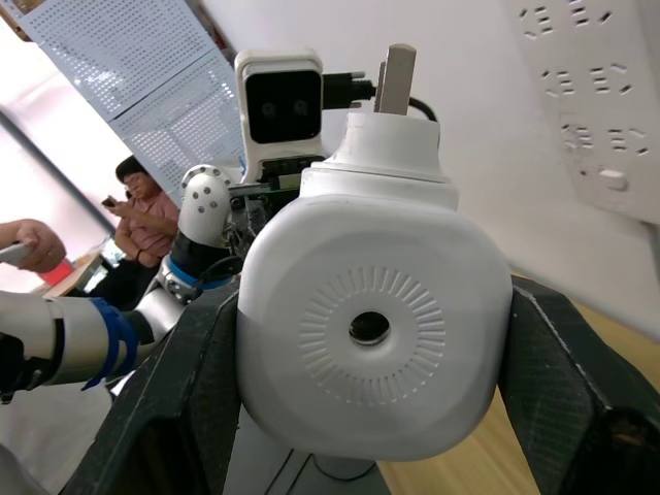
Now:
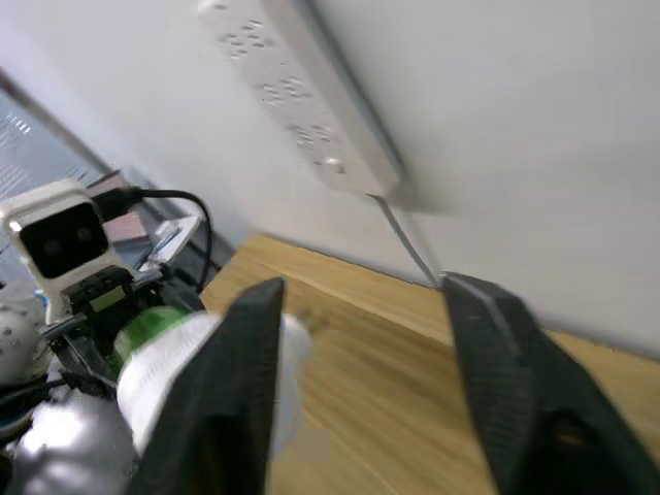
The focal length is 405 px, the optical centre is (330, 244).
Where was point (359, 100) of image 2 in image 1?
out of view
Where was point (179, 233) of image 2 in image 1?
hidden
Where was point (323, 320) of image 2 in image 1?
hidden
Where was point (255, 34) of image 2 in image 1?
[582, 6]
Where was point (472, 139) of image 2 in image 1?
out of view
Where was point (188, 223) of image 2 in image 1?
hidden
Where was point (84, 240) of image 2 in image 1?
moved
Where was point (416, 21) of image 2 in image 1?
out of view
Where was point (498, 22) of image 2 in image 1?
out of view
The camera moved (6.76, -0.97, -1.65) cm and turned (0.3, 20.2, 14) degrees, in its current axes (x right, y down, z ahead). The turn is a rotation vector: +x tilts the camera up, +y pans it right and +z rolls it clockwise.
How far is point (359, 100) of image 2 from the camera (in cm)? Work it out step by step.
Same point in image 1: out of view, so can't triangulate
Depth by eye ≈ 27.7 cm
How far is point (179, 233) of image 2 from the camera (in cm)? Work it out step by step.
Same point in image 1: hidden, so can't triangulate
Depth by eye ≈ 116.6 cm
